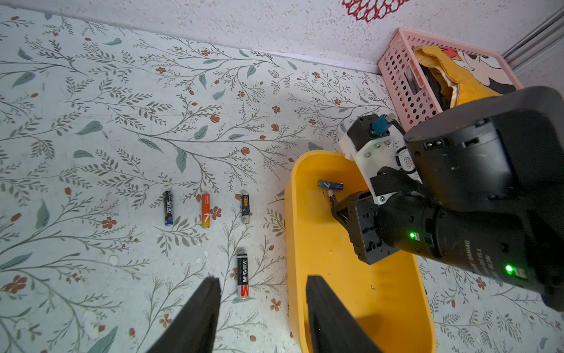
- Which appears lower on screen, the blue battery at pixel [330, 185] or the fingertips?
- The fingertips
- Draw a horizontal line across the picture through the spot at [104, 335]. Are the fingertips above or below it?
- Above
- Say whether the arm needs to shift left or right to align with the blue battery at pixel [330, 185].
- Right
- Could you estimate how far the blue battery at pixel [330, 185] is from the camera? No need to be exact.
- About 13 inches
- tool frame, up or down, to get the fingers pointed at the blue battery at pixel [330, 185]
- Down
